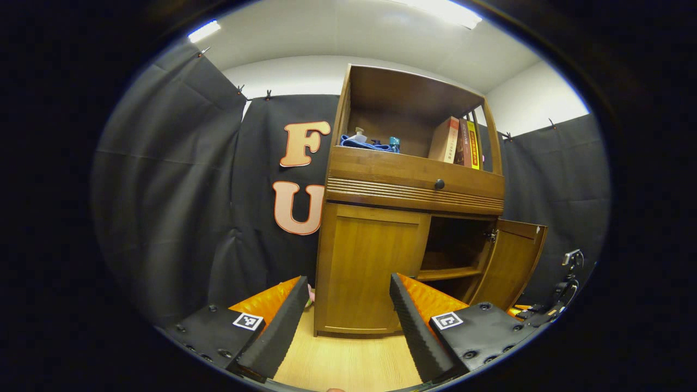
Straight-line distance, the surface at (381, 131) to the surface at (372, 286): 75 centimeters.
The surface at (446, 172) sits 41 centimeters from the camera.
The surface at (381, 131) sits 78 centimeters from the camera.
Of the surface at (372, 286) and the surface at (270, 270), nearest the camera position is the surface at (372, 286).
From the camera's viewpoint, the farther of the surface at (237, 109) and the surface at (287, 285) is the surface at (237, 109).
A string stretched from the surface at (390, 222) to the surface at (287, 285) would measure 34 centimeters.
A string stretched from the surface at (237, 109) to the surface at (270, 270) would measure 122 centimeters.
